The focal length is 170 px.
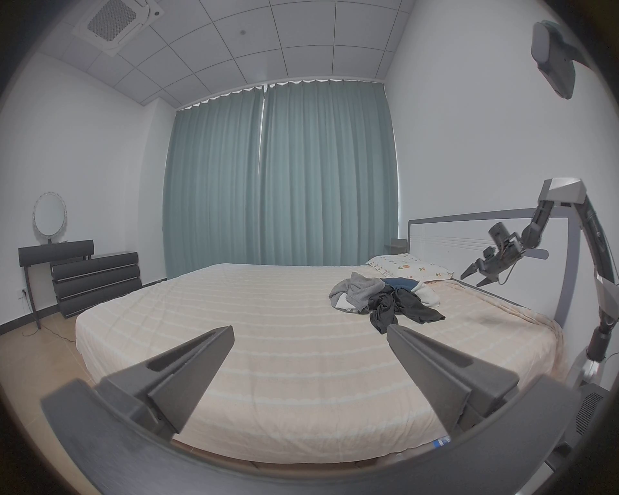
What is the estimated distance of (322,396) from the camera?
0.900 feet

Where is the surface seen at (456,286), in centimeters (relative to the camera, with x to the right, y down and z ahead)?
(90.3, 24.4, 79.7)

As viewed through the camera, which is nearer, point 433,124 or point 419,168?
point 433,124

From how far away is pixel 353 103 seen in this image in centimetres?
174.0

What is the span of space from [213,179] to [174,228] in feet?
3.142

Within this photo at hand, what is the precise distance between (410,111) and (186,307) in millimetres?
2398

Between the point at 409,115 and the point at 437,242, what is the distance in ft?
4.422

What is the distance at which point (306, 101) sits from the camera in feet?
5.821

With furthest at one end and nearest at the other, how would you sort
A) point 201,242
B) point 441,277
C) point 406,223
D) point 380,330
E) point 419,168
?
1. point 201,242
2. point 406,223
3. point 419,168
4. point 441,277
5. point 380,330

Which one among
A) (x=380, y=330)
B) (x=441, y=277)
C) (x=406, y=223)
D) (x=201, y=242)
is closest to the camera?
(x=380, y=330)

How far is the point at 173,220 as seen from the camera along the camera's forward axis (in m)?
2.048

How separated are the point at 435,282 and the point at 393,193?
1275 mm

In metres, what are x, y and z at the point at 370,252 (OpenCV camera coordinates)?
(0.753, 0.066, 1.964)

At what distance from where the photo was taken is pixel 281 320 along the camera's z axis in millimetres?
605

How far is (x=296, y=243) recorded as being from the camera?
196.2cm

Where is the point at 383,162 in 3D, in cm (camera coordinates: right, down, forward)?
(91.1, -103.6, 181.1)

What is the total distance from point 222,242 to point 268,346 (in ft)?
6.242

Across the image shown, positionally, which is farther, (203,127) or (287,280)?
(203,127)

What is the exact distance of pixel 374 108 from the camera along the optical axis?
5.648 feet

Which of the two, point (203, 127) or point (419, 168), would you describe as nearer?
point (419, 168)

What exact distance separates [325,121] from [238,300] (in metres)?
2.179

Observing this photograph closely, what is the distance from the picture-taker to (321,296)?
0.842m

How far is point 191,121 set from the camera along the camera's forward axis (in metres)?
1.892
